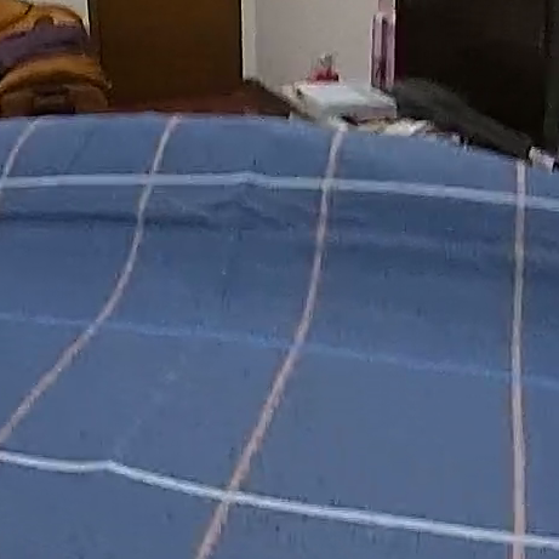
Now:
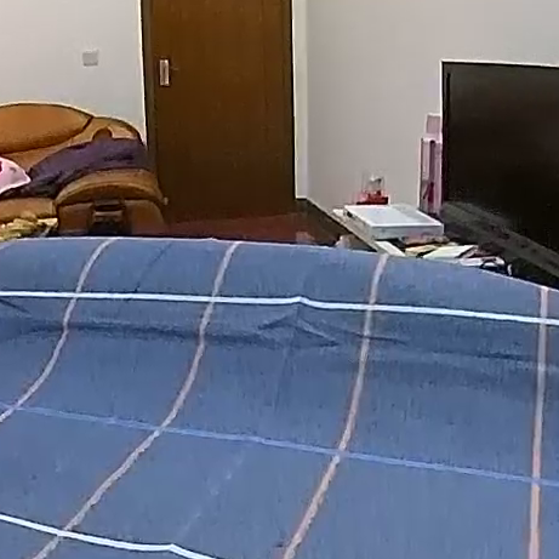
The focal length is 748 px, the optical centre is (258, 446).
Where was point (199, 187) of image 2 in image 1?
[144, 70]
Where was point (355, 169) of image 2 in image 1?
[305, 48]
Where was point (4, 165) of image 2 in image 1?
out of view
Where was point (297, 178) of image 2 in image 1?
[244, 58]
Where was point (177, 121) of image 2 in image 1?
[120, 5]
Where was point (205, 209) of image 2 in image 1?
[150, 91]
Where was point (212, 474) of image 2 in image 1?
[154, 376]
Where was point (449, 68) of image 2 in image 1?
out of view
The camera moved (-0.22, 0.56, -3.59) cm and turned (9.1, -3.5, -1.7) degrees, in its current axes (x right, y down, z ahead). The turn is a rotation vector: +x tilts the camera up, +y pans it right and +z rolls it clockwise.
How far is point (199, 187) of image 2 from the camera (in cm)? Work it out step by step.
In image 1: (144, 70)
Lens distortion: too large to triangulate
Estimated depth: about 424.0 cm
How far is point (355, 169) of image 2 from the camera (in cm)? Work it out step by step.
In image 1: (305, 48)
Lens distortion: too large to triangulate
Estimated depth: about 338.7 cm
